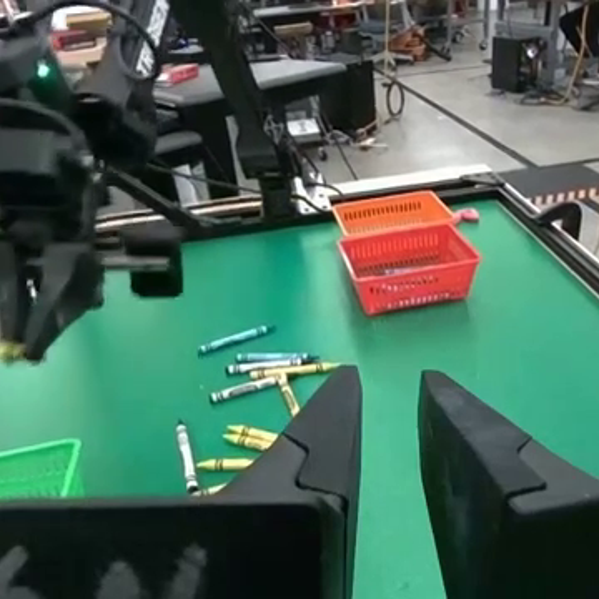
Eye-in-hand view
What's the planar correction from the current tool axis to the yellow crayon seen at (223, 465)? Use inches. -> left by 4.4 / down by 9.6
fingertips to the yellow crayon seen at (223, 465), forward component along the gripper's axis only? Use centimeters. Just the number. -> 28.1
